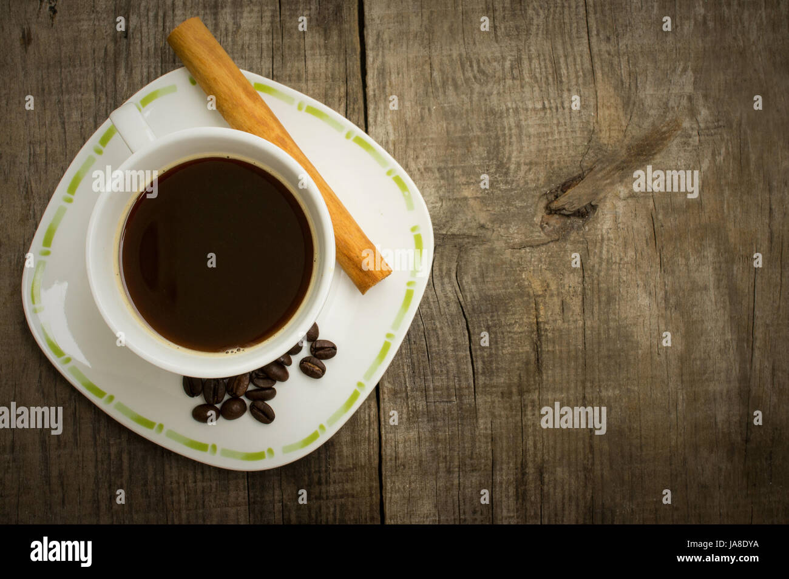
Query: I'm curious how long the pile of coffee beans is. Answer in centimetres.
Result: 6.0
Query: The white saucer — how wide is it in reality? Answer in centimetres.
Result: 15.5
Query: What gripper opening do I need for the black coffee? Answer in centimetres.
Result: 6.8
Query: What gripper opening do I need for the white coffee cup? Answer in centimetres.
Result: 8.2
